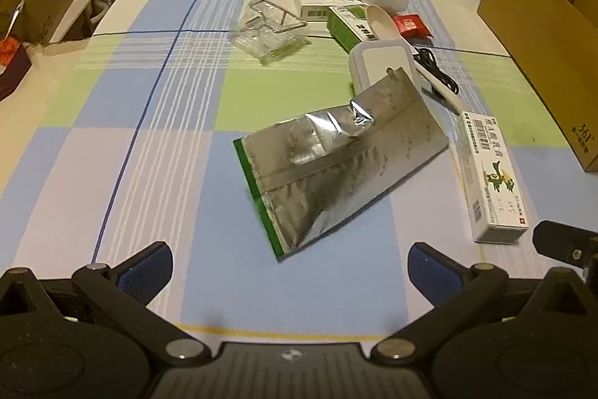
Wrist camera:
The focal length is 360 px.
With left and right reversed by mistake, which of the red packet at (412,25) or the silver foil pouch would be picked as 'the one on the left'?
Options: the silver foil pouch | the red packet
the red packet
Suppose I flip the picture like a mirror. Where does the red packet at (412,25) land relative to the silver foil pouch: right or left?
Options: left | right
left
